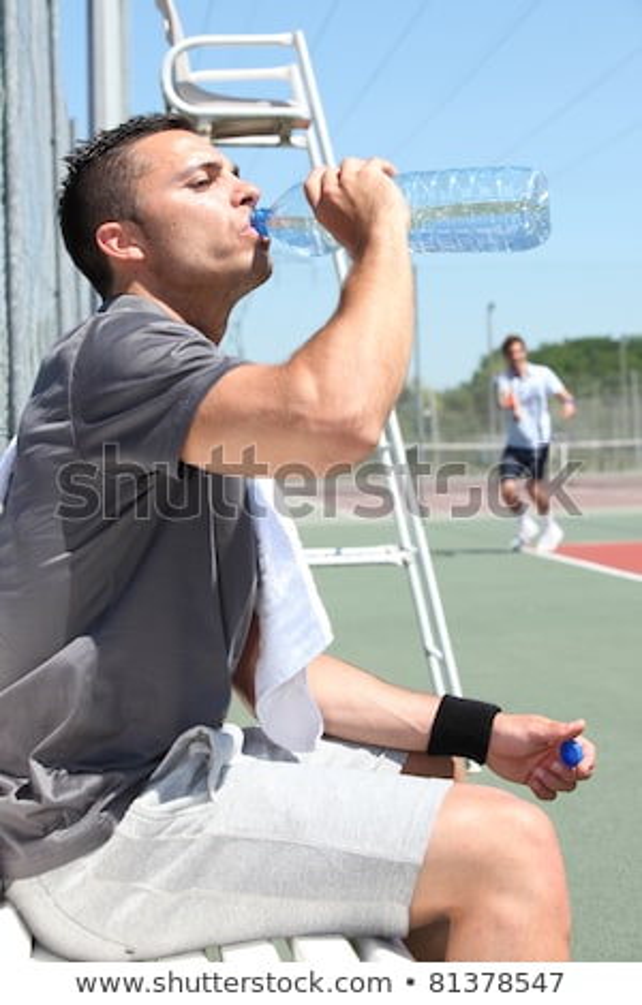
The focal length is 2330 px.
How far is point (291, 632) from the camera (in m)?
2.848
